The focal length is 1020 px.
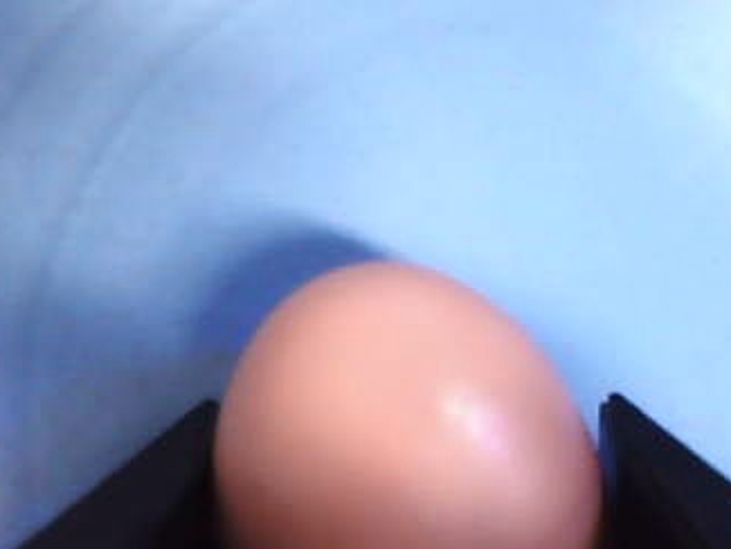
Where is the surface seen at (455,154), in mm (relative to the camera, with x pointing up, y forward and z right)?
(18, 152, 13)

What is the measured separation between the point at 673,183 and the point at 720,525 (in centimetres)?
7.7

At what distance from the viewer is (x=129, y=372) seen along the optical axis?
141 mm

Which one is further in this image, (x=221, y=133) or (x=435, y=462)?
(x=221, y=133)

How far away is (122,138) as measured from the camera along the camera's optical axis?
0.14 metres

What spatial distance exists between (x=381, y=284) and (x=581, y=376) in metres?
0.05

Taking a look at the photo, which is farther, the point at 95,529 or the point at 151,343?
the point at 151,343

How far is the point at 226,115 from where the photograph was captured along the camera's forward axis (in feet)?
0.47

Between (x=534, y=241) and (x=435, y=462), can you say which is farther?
(x=534, y=241)

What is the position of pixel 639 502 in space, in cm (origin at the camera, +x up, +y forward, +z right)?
(-2.3, 10.6, 2.8)

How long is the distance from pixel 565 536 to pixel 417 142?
0.225 feet

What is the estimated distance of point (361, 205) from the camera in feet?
0.49

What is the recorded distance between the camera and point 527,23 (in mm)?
152

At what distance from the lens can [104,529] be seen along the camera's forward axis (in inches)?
3.77

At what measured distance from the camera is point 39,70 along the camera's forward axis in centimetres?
13.1

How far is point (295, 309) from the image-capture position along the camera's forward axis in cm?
11.1

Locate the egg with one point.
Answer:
[414,482]

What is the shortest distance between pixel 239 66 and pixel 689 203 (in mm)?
73
